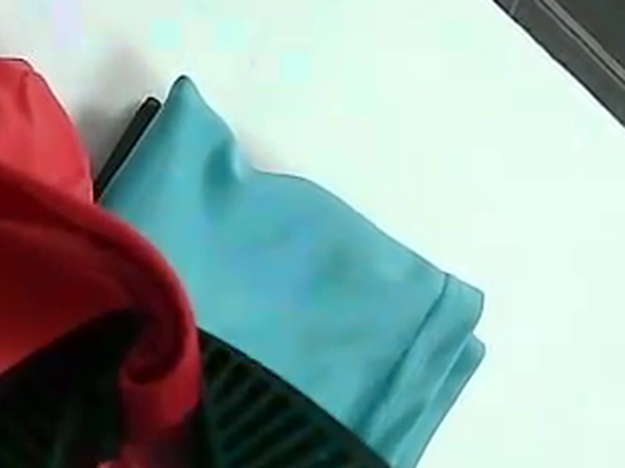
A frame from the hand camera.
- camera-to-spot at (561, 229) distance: 49.5 cm
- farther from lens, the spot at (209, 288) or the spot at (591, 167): The spot at (591, 167)
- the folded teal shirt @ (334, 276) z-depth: 36.8 cm
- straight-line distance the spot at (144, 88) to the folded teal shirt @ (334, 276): 10.9 cm
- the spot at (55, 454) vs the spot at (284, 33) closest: The spot at (55, 454)
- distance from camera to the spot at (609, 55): 163.0 cm
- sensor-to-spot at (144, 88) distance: 36.7 cm
